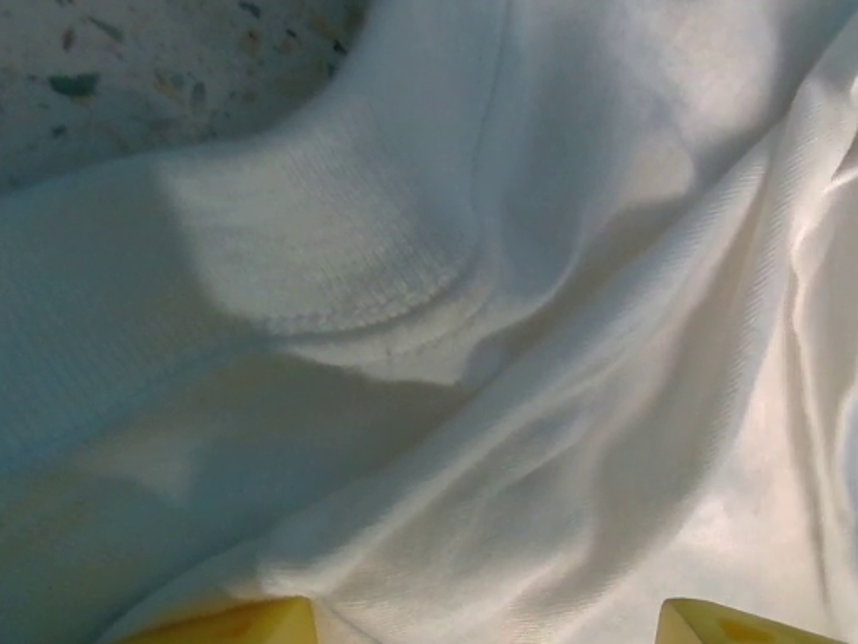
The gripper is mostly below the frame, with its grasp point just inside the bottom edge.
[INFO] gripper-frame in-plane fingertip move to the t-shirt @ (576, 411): right 1.5 centimeters / up 2.1 centimeters
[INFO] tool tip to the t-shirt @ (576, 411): 3.8 centimeters
